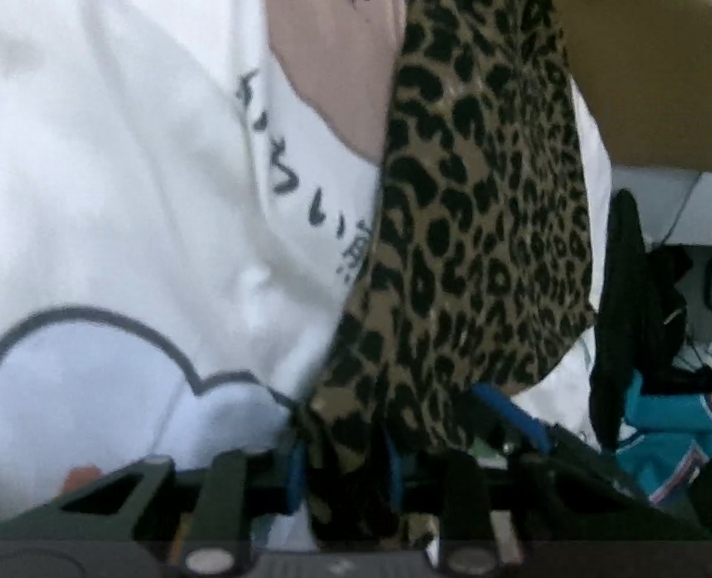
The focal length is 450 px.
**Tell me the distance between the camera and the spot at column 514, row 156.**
26.7 centimetres.

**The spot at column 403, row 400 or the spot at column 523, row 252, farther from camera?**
The spot at column 523, row 252.

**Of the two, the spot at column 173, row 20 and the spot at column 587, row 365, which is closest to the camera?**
The spot at column 173, row 20.

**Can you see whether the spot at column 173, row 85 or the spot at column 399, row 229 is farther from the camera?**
The spot at column 399, row 229.

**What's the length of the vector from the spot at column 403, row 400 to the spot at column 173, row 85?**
14.5 centimetres.

